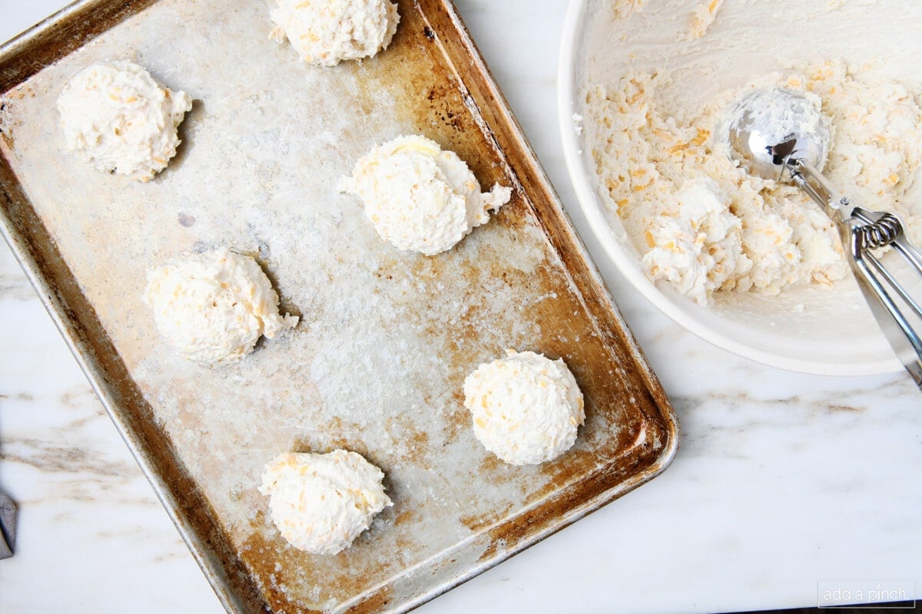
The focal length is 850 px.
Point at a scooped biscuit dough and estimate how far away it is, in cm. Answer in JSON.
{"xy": [420, 195], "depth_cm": 39.2}
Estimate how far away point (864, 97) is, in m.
0.39
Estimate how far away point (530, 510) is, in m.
0.42
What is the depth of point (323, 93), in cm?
41.7
